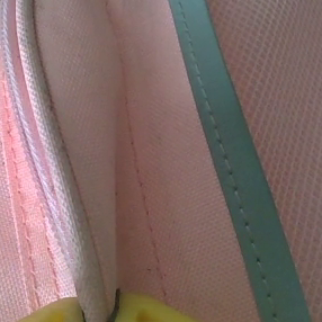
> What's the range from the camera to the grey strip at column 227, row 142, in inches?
4.9 in
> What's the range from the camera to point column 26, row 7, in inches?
4.2 in
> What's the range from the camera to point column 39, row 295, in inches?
4.0 in
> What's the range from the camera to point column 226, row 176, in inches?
4.8 in
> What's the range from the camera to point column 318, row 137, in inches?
5.2 in
